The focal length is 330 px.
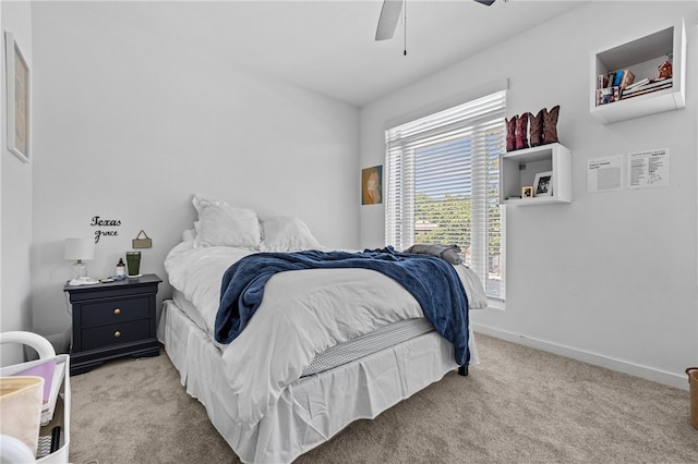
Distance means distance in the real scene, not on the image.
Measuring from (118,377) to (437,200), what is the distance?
3.10 metres

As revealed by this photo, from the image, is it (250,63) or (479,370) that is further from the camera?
(250,63)

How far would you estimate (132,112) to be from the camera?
9.17 feet

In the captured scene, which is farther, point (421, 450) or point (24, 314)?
point (24, 314)

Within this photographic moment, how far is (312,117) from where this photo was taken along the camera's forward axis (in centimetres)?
399

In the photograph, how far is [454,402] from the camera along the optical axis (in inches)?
72.8

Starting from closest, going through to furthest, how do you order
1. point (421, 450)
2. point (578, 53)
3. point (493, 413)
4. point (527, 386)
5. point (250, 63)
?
point (421, 450)
point (493, 413)
point (527, 386)
point (578, 53)
point (250, 63)

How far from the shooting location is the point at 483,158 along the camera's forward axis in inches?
123

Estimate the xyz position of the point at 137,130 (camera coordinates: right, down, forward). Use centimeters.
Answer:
(-180, -87, 282)

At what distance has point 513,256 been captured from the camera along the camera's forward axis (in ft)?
9.57

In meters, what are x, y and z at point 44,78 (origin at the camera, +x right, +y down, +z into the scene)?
(-2.23, -1.12, 2.43)

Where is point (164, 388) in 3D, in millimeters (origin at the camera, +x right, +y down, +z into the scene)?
(-1115, 944, 2000)

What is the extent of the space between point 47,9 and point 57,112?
75 cm

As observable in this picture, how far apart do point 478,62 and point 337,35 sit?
4.45 feet

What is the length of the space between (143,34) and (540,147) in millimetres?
3377

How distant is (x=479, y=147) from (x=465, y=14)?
1.11m

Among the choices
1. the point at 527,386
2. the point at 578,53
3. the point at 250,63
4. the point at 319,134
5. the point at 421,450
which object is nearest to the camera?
the point at 421,450

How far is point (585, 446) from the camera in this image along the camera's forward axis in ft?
4.89

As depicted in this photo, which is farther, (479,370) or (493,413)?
(479,370)

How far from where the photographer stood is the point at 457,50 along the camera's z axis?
123 inches

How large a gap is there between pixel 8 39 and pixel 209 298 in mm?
1617

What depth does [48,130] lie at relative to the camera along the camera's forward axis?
2.44m

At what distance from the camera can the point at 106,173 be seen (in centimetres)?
268
